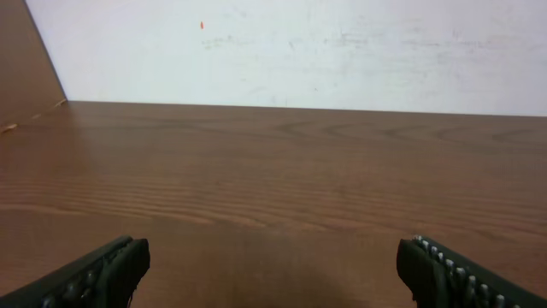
How far off is the surface at <273, 140> from whoever took this picture? Roughly is fine.

approximately 492 mm

Depth reading at the brown wooden side panel at <25, 59>? Roughly is fine.

approximately 553 mm

Please report the distance between the lens and the surface at <288, 151>. Roughly is fine.

approximately 464 mm

200 mm — is the plain white wall at <298, 43> closer than that to the camera? Return a boolean.

false

Along the viewing direction, how far away is the surface at <96, 296>? Roughly is fine.

approximately 67 mm

More than 700 mm between the camera and the surface at <364, 168>? Return a boolean.

false

